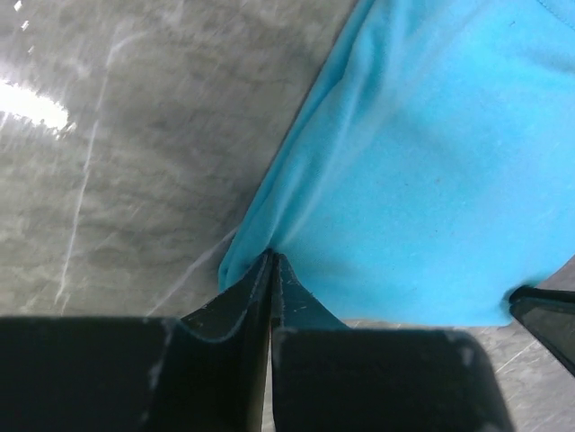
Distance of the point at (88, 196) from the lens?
11.6cm

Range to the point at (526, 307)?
21.9cm

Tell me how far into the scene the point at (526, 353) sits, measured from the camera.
30.8cm

